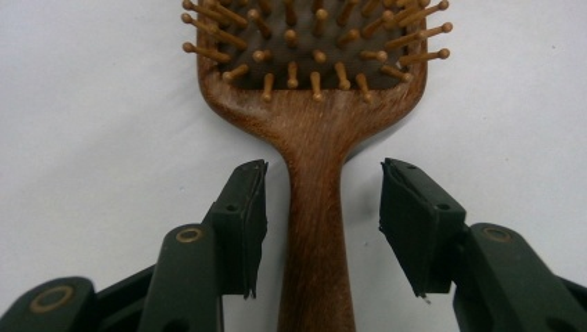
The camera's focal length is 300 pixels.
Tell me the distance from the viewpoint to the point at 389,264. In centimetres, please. Approximately 11.3 centimetres.
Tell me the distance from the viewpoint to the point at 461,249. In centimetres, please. Approximately 6.6 centimetres.
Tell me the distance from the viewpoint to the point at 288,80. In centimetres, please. Approximately 9.2 centimetres.
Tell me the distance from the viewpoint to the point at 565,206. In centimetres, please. Approximately 11.8 centimetres.
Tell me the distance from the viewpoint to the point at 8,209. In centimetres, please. Approximately 11.3 centimetres.
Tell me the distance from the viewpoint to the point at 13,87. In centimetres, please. Approximately 11.9 centimetres.
